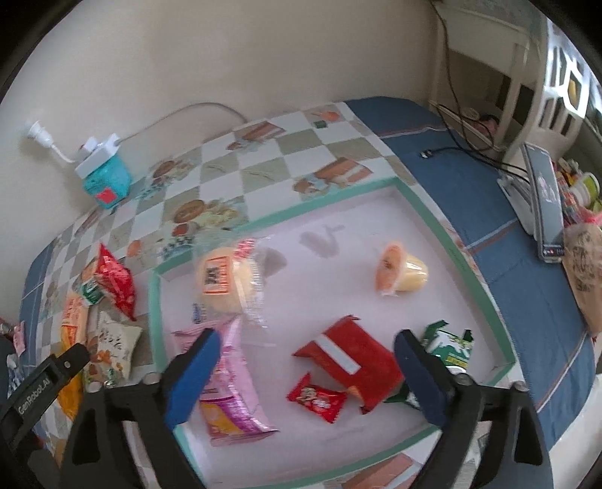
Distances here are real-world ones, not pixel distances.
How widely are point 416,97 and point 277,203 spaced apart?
0.485m

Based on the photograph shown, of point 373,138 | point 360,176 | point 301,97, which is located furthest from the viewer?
point 301,97

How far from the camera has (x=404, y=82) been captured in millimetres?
377

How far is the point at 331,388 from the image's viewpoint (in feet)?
0.544

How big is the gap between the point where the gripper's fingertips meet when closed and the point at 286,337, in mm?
72

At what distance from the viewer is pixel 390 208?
0.804 ft

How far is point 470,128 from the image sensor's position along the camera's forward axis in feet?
1.062

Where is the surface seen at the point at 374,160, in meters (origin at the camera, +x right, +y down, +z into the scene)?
(0.097, -0.147, 0.290)

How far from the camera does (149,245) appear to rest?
0.892ft

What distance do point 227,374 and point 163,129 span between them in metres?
0.450

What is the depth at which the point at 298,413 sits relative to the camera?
16.2 centimetres

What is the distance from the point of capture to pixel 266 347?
192 mm

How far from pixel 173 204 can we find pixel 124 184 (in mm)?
187

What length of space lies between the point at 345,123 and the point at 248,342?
0.371 meters

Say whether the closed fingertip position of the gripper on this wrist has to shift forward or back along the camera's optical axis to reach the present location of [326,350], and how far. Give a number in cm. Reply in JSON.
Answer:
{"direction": "forward", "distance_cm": 3.1}

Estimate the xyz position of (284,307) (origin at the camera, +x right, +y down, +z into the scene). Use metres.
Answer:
(-0.019, 0.038, 0.208)

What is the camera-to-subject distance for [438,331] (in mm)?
154

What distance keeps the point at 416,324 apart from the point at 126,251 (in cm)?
38.8

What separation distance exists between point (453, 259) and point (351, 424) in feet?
0.575

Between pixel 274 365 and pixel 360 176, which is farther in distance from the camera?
pixel 360 176

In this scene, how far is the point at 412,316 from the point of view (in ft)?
0.616

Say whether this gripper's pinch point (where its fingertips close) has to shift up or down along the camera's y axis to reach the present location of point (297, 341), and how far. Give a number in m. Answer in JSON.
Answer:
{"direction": "down", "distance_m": 0.029}

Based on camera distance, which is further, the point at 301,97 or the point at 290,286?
the point at 301,97

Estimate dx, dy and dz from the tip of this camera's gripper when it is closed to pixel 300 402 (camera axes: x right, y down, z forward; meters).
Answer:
(-0.004, 0.068, 0.025)

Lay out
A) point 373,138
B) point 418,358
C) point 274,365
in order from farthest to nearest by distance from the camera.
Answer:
1. point 373,138
2. point 274,365
3. point 418,358

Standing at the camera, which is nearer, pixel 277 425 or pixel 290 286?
pixel 277 425

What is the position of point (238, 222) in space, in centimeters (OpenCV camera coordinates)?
(-7.9, -5.1, 26.5)
